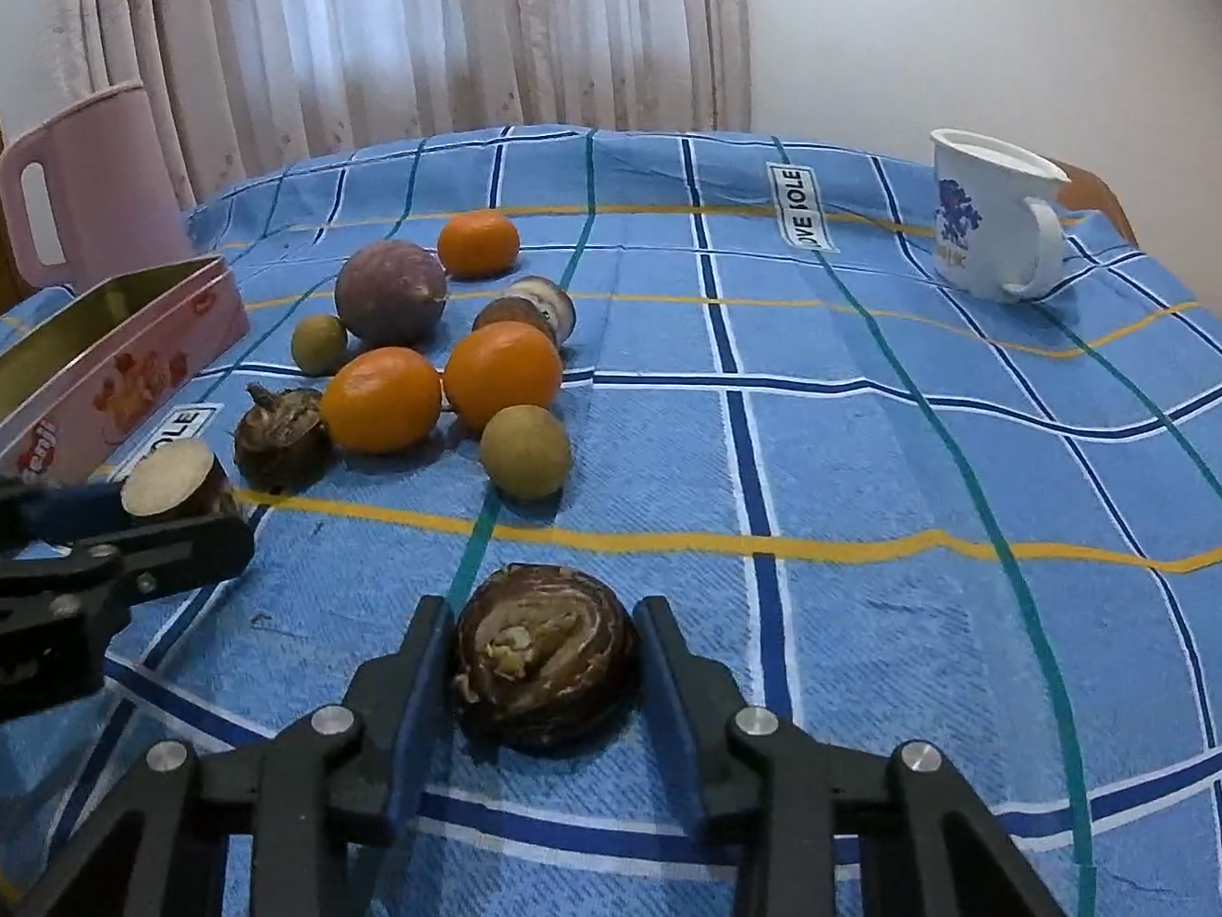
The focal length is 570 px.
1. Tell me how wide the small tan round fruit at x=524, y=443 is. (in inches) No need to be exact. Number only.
1
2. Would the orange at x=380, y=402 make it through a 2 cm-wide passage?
no
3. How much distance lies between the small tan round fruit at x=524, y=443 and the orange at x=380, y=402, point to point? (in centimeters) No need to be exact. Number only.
5
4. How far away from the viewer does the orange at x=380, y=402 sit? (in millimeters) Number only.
172
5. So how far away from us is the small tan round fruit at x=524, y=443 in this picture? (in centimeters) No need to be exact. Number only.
15
